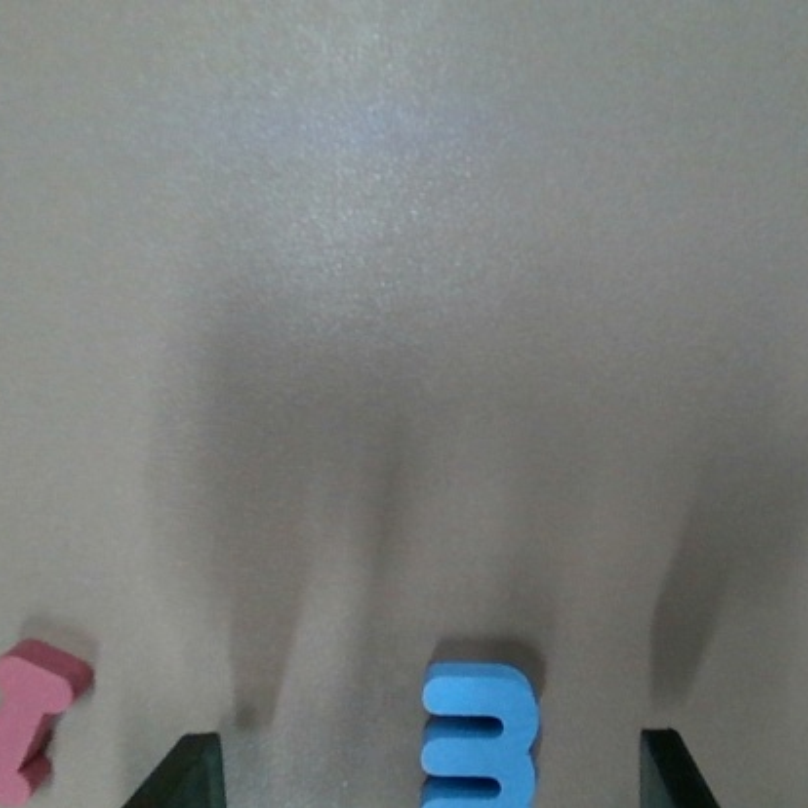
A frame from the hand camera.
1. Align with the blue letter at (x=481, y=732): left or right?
Right
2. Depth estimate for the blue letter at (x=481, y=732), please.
6.4 inches
